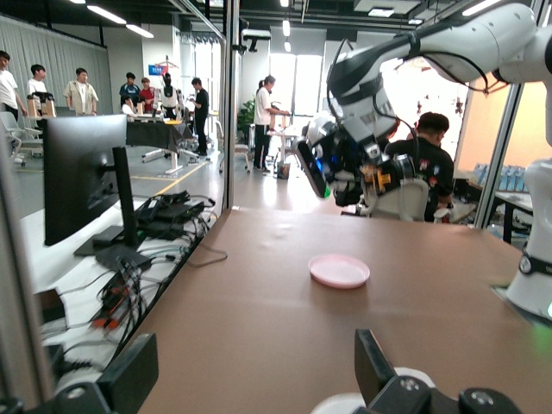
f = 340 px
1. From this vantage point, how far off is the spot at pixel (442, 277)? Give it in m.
It's 1.049 m away.
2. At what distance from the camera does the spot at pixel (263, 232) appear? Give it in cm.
Roughly 132.3 cm from the viewpoint.
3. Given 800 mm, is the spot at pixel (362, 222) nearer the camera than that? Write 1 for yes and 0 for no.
0
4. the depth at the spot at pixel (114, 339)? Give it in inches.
About 26.4 in.
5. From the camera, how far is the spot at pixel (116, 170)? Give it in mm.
The depth is 1029 mm.
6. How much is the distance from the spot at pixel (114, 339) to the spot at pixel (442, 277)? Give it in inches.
Best guess: 36.7 in.
